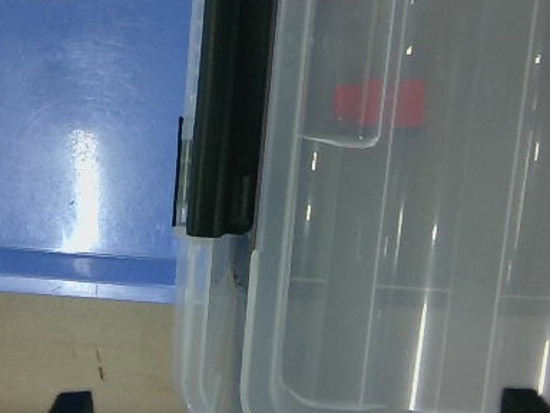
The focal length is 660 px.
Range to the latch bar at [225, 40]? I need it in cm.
29.5 cm

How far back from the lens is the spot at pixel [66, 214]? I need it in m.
0.476 m

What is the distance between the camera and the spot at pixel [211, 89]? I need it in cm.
29.8 cm

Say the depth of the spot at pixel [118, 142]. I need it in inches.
18.4 in

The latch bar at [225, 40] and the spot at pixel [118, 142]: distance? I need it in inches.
7.8 in

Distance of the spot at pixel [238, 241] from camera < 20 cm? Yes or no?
No

